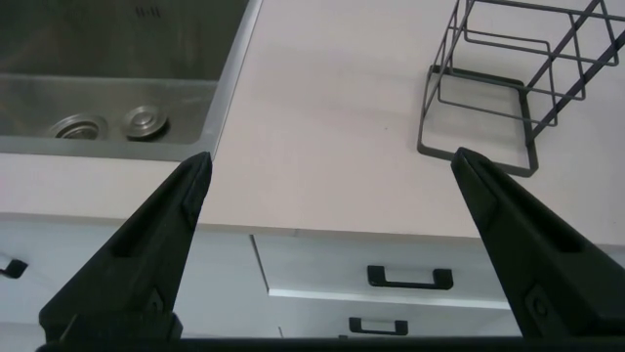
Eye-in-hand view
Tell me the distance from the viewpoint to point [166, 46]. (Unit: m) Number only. 0.618
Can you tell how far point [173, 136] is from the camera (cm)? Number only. 58.6
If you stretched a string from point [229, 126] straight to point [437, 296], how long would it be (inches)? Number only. 14.4
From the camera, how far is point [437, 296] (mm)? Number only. 455
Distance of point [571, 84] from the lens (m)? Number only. 0.398
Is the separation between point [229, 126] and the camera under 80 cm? Yes
